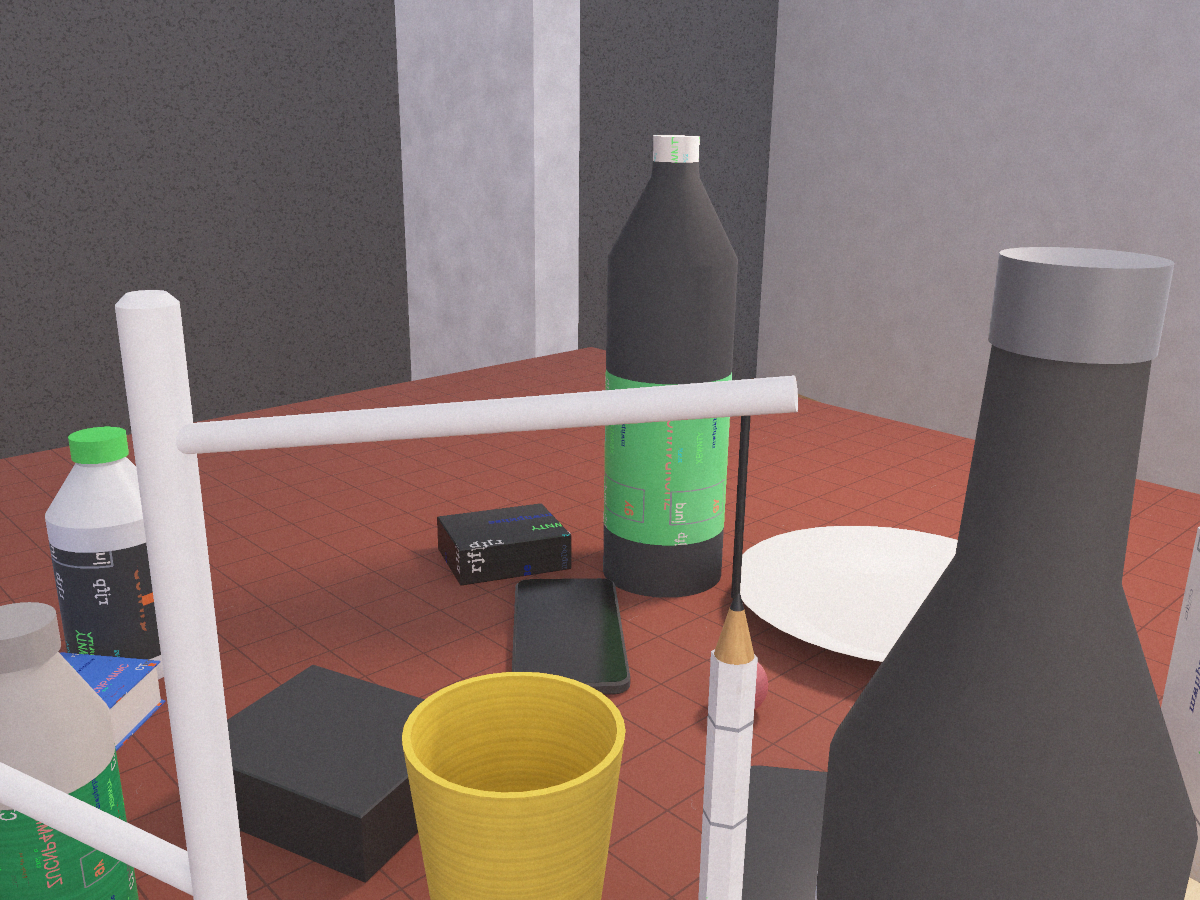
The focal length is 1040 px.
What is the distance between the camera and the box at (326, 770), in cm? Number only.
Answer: 48.0
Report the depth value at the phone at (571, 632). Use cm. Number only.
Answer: 66.6
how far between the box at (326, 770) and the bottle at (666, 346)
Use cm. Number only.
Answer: 33.9
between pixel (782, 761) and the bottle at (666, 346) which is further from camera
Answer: bottle at (666, 346)
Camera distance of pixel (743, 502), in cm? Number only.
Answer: 17.9
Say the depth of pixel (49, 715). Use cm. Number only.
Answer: 37.2
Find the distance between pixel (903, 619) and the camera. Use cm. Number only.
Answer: 69.8
